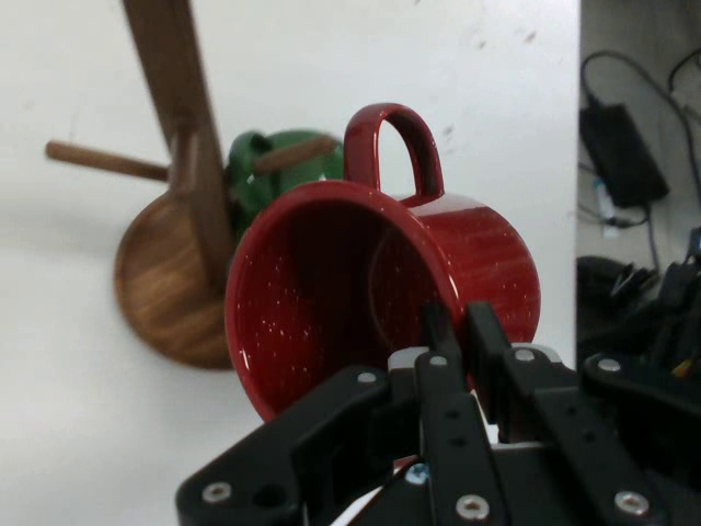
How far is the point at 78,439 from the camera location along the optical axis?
0.38 meters

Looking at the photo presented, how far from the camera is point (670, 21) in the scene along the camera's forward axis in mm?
1191

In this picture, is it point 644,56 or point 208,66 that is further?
point 644,56

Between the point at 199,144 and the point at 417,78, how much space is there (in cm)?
28.6

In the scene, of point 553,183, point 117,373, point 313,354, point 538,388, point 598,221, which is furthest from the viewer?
point 598,221

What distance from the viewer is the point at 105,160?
29.0 cm

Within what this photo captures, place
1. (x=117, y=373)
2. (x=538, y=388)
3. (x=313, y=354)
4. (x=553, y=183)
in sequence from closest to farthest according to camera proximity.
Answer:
(x=538, y=388) → (x=313, y=354) → (x=117, y=373) → (x=553, y=183)

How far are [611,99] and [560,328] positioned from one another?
782mm

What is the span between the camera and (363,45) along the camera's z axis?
52.4 cm

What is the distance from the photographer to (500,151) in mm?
500

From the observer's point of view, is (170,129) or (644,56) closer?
(170,129)

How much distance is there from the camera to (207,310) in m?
0.41

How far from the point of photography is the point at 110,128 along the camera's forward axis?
0.46 m

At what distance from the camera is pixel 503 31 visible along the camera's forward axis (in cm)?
54.9

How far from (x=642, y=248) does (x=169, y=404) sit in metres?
0.82

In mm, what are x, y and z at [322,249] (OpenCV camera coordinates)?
(-11, -5, 257)

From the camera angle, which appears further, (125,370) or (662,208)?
(662,208)

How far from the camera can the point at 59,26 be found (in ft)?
1.60

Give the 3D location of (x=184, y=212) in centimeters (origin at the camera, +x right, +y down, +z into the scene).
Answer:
(-10.7, -3.2, 42.5)

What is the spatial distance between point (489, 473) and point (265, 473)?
0.04 metres

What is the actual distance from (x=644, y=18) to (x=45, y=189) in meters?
1.11

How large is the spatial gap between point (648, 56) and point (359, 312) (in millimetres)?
1079

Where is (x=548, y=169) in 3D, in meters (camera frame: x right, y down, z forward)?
(0.147, -0.070, 0.498)
